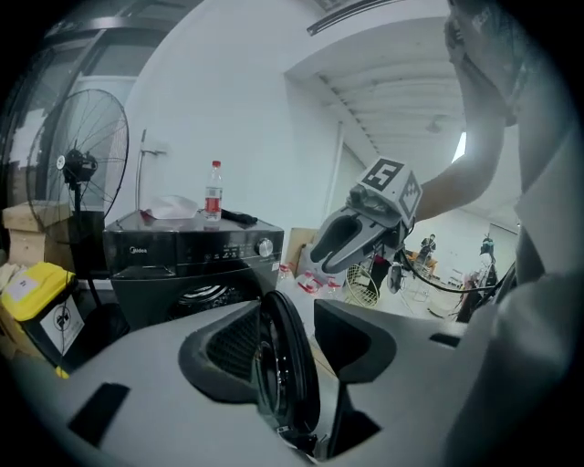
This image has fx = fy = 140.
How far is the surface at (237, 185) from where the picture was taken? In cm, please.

Depth: 106.5 centimetres.

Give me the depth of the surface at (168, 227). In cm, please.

That's 30.2 centimetres.

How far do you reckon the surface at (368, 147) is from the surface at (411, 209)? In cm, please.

They're about 299.9 centimetres apart.

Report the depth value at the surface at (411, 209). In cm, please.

Approximately 15.7 centimetres.

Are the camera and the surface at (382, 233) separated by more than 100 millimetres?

yes

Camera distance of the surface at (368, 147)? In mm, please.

I'd say 2233 millimetres.

